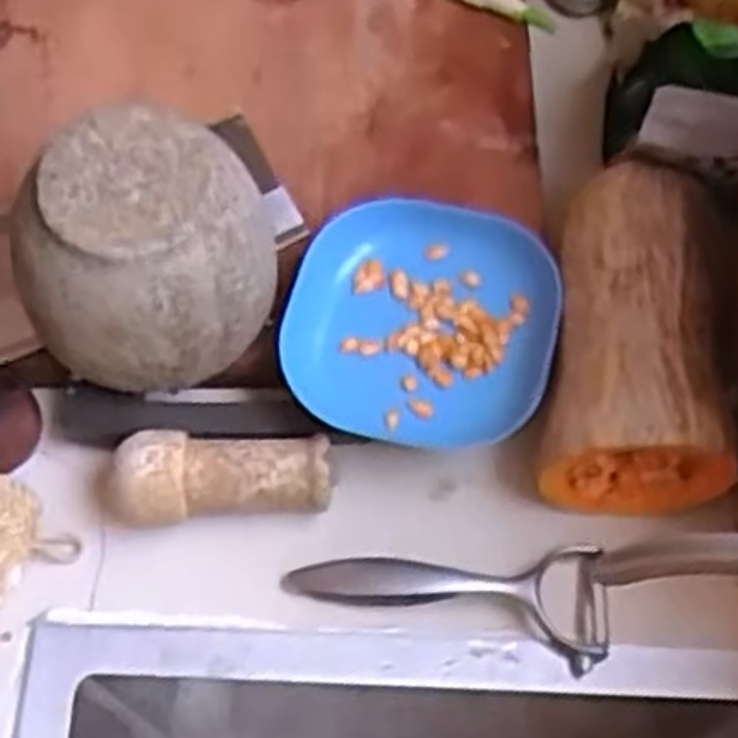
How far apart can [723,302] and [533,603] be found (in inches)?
6.96

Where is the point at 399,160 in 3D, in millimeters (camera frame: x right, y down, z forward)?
(17, -117, 633)

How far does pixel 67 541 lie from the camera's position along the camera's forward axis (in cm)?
56.1

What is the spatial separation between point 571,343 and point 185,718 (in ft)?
0.97

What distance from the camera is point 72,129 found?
20.19 inches

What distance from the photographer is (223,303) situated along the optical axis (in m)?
0.52

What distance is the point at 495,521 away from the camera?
56.6 centimetres

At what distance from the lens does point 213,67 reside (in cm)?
67.0

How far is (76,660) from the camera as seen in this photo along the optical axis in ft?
1.77

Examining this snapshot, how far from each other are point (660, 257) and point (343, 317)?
0.515 feet

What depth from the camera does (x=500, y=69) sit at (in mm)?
635

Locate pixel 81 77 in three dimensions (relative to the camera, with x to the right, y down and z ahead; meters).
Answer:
(-0.171, -0.173, 0.669)

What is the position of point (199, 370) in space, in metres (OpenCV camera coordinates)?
(-0.081, 0.001, 0.539)

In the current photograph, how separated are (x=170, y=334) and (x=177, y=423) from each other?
66 mm

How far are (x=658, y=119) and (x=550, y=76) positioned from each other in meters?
0.16

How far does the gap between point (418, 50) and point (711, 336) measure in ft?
0.79

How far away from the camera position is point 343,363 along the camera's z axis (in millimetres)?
569

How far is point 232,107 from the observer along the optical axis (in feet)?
2.11
